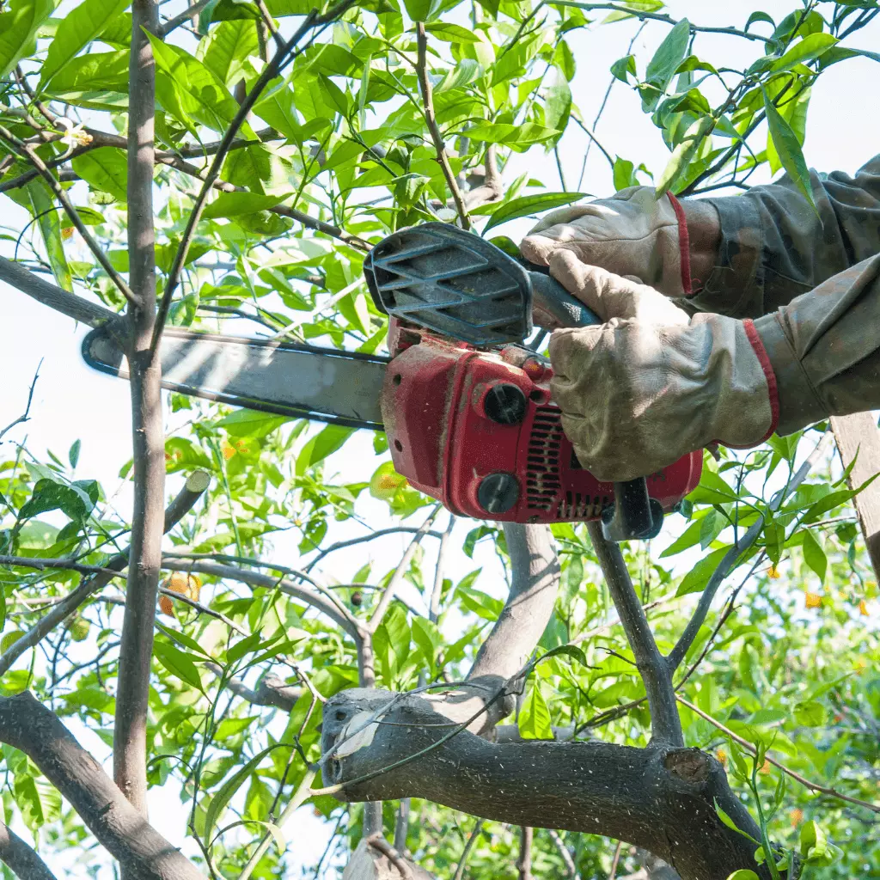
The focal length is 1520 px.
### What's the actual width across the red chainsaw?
about 19.0 cm

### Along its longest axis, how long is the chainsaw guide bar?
about 23.9 cm

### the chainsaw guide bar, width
about 5.3 cm

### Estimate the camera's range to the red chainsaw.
about 115.8 cm

